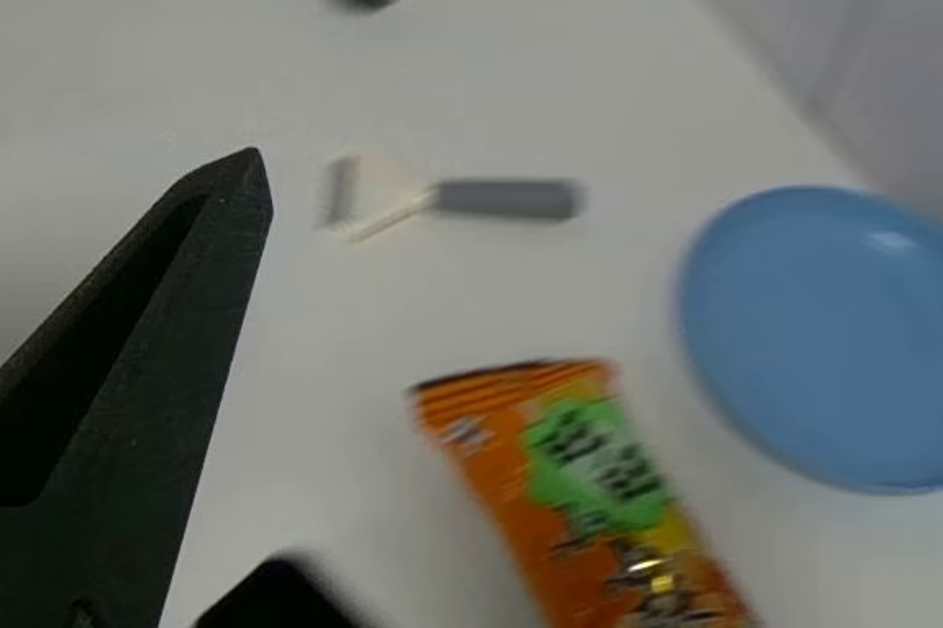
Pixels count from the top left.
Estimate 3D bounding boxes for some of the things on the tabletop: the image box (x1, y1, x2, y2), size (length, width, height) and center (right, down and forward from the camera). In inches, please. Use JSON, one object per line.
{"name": "spatula with gray handle", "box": [325, 156, 582, 241], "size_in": [5.6, 2.0, 0.8], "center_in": [-0.5, -2.4, 23.9]}

